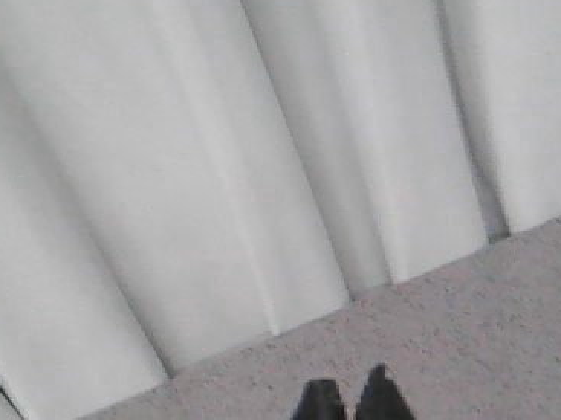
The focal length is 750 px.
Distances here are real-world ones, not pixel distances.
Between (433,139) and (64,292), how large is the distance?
286 millimetres

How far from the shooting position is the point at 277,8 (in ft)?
1.63

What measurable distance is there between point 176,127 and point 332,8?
0.13 m

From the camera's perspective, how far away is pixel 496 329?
1.823 feet

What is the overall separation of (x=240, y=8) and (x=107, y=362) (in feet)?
0.92

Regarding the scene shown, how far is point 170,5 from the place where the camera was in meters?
0.44

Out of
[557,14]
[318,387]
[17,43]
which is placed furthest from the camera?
[557,14]

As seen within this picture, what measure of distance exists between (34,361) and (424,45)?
355mm

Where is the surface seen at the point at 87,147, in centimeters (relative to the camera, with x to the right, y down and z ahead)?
(-12.9, -4.2, 52.4)

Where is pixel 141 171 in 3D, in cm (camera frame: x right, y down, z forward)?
(-9.6, -2.6, 53.6)

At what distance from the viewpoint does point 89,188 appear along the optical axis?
53.9 cm

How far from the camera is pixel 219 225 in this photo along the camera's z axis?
0.56m

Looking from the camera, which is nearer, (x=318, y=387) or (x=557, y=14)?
(x=318, y=387)

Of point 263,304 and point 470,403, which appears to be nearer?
point 470,403

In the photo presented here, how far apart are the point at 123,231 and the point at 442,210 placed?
247 mm

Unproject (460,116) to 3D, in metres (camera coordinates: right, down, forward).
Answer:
(0.143, -0.074, 0.588)

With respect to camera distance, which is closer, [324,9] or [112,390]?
[324,9]

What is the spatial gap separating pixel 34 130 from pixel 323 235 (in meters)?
0.21

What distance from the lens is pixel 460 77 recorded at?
57.1cm

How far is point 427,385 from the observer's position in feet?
1.74

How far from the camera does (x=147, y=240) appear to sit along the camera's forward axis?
0.56 m

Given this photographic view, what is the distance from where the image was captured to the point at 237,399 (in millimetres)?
566

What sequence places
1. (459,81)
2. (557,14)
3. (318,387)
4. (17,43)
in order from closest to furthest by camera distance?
(318,387) → (17,43) → (557,14) → (459,81)
